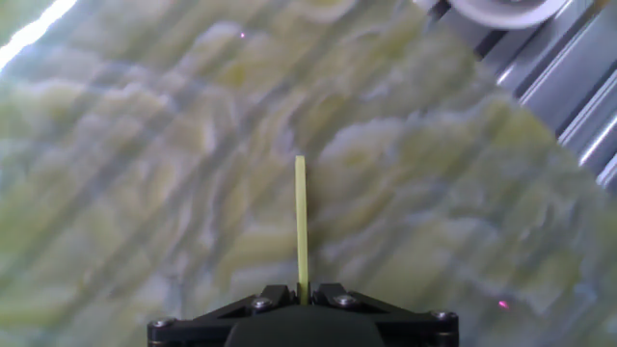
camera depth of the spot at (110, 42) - 0.264 meters.
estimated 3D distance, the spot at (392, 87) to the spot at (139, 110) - 0.158 meters.
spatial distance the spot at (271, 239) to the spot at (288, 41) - 0.124 meters.
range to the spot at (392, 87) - 0.280 meters.
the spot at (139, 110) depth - 0.264 meters.
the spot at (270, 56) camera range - 0.274 meters.
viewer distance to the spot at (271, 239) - 0.269 meters.
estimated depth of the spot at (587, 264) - 0.290 meters.
